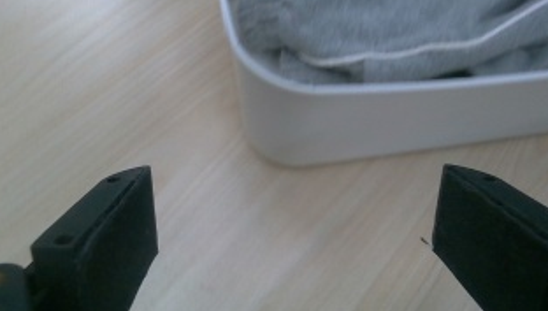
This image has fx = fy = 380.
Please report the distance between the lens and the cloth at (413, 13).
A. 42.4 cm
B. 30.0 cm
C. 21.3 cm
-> C.
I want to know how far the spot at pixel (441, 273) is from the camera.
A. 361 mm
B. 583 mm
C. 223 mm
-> C.
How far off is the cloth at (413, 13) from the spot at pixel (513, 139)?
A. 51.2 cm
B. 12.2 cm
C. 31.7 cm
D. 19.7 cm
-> B.
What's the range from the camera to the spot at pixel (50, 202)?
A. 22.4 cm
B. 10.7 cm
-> A.
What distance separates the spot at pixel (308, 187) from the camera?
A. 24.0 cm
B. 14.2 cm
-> A.
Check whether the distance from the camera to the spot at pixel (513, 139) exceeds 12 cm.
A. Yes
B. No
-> A.
